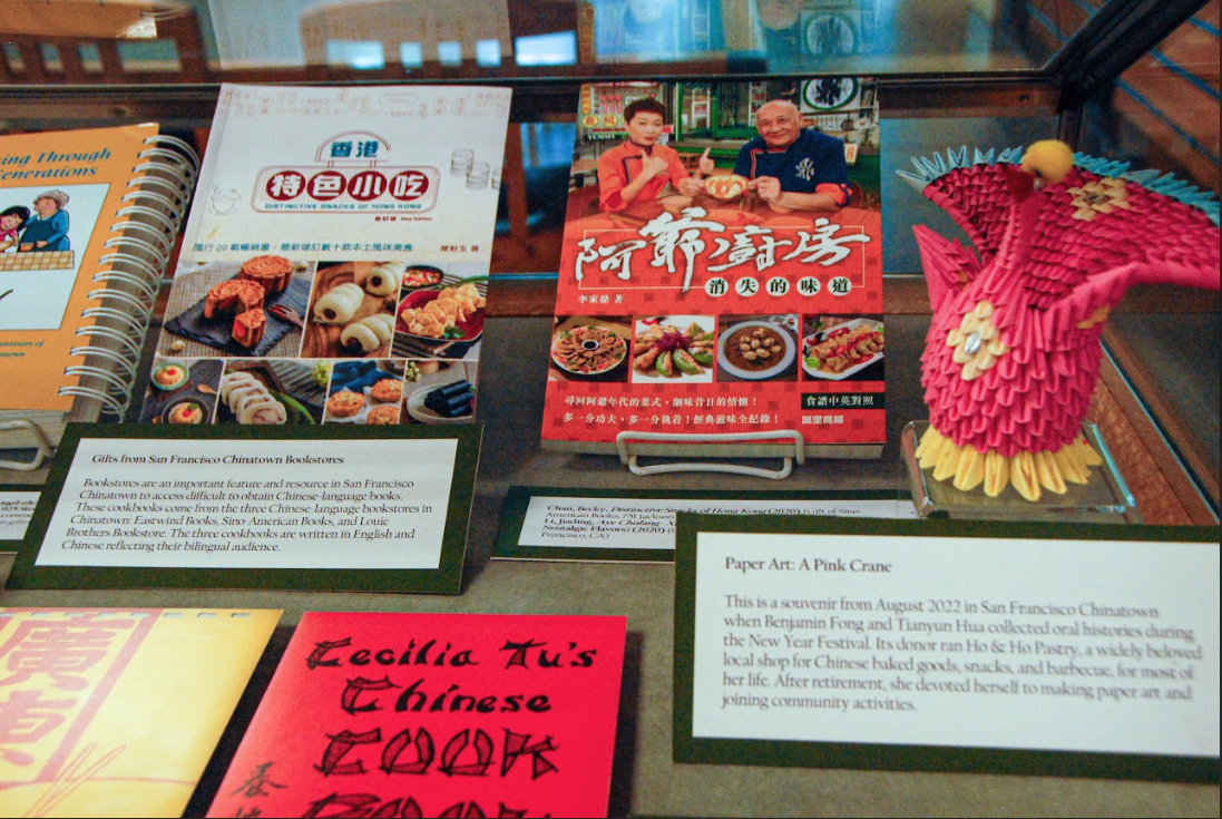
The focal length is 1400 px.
Question: How far into the scene is the spot at pixel <840, 620>, counting from the camera? Tell me briefly.
Answer: Close to 22 in.

Question: How far into the scene is the clear acrylic stand at pixel <1017, 506>, counting from the camera? Tell me briefly.
Answer: Close to 24 in.

Question: How far into the scene is the red cookbook cover at pixel <722, 272>, counting from the camera? Tell me briefly.
Answer: Close to 30 in.

Question: How far into the scene is the white label card at pixel <253, 504>, counting from the camera? Tell me briefly.
Answer: Close to 27 in.

Question: How far into the scene is the spot at pixel <15, 364>, counting from the camera? Tell me briefly.
Answer: Close to 30 in.

Question: How far into the scene is the metal spiral binding at pixel <133, 275>, counting from the camera? Tell me briefly.
Answer: Close to 31 in.

